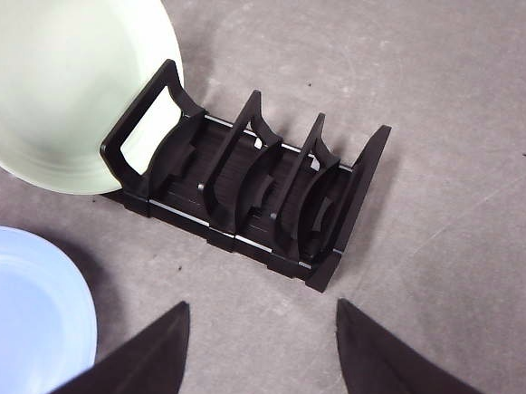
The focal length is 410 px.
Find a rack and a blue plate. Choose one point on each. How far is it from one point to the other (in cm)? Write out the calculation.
Rack: at (267, 199), depth ≈ 36.0 cm
Blue plate: at (30, 321), depth ≈ 31.1 cm
Offset in the image plane ≈ 20.3 cm
Depth offset = 36.0 - 31.1 = 4.9 cm
Total distance = √(offset in the image plane² + depth offset²) = √(20.3² + 4.9²) = 20.9 cm
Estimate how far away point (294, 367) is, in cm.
30.7
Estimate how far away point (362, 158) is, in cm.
32.7
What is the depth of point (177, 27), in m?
0.473
